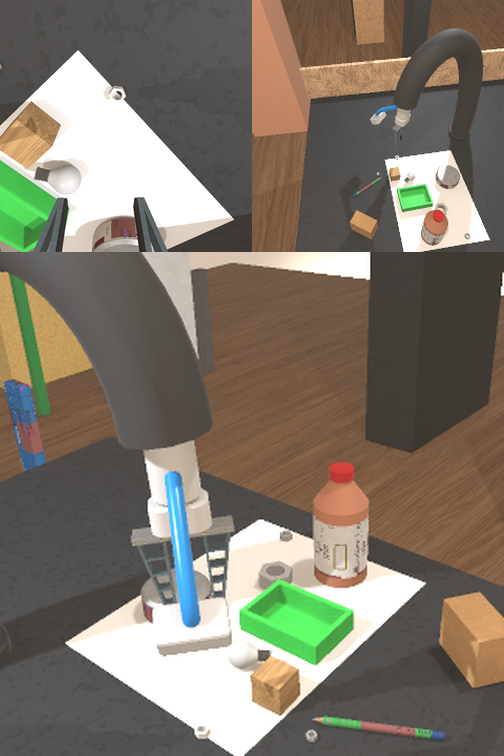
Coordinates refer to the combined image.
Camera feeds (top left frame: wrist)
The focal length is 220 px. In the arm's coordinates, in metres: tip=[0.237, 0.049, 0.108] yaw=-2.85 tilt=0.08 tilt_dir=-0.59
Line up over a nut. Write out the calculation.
Nut: pixel (117, 98)
Where the gripper would land: (107, 100)
Error right in the picture ~ 0.009 m
Error up in the picture ~ 0.003 m
Picture right, in the arm's axes = (cos(yaw), sin(yaw)) = (cos(-2.85), sin(-2.85)) = (-0.958, -0.287)
Picture up, in the arm's axes = (-sin(yaw), cos(yaw)) = (0.287, -0.958)
Move = error right * picture right + error up * picture up = 0.009 * (-0.958, -0.287) + 0.003 * (0.287, -0.958) = (-0.008, -0.005) m
New position = tip + move = (0.237, 0.049) + (-0.008, -0.005) = (0.229, 0.044) m
Length of the move = sqrt((-0.008)**2 + (-0.005)**2) = 0.009 m
Lined up to begin with (within 0.02 m)? 0.009 < 0.02, so yes
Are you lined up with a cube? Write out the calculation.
Cube: pixel (28, 135)
Where the gripper would land: (107, 100)
Error right in the picture ~ -0.063 m
Error up in the picture ~ -0.018 m
Picture right, in the arm's axes = (cos(yaw), sin(yaw)) = (cos(-2.85), sin(-2.85)) = (-0.958, -0.287)
Picture up, in the arm's axes = (-sin(yaw), cos(yaw)) = (0.287, -0.958)
Move = error right * picture right + error up * picture up = -0.063 * (-0.958, -0.287) + (-0.018) * (0.287, -0.958) = (0.055, 0.035) m
New position = tip + move = (0.237, 0.049) + (0.055, 0.035) = (0.292, 0.084) m
Length of the move = sqrt(0.055**2 + 0.035**2) = 0.065 m
Lined up (within 0.02 m)? 0.065 >= 0.02, so no
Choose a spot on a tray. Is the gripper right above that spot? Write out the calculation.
Tray: pixel (2, 208)
Where the gripper would land: (107, 100)
Error right in the picture ~ -0.127 m
Error up in the picture ~ -0.148 m
Picture right, in the arm's axes = (cos(yaw), sin(yaw)) = (cos(-2.85), sin(-2.85)) = (-0.958, -0.287)
Picture up, in the arm's axes = (-sin(yaw), cos(yaw)) = (0.287, -0.958)
Move = error right * picture right + error up * picture up = -0.127 * (-0.958, -0.287) + (-0.148) * (0.287, -0.958) = (0.079, 0.178) m
New position = tip + move = (0.237, 0.049) + (0.079, 0.178) = (0.316, 0.227) m
Length of the move = sqrt(0.079**2 + 0.178**2) = 0.195 m
Lined up (within 0.02 m)? 0.195 >= 0.02, so no
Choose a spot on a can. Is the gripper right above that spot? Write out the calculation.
Can: pixel (116, 236)
Where the gripper would land: (107, 100)
Error right in the picture ~ 0.014 m
Error up in the picture ~ -0.159 m
Picture right, in the arm's axes = (cos(yaw), sin(yaw)) = (cos(-2.85), sin(-2.85)) = (-0.958, -0.287)
Picture up, in the arm's axes = (-sin(yaw), cos(yaw)) = (0.287, -0.958)
Move = error right * picture right + error up * picture up = 0.014 * (-0.958, -0.287) + (-0.159) * (0.287, -0.958) = (-0.059, 0.148) m
New position = tip + move = (0.237, 0.049) + (-0.059, 0.148) = (0.178, 0.197) m
Length of the move = sqrt((-0.059)**2 + 0.148**2) = 0.159 m
Lined up (within 0.02 m)? 0.159 >= 0.02, so no
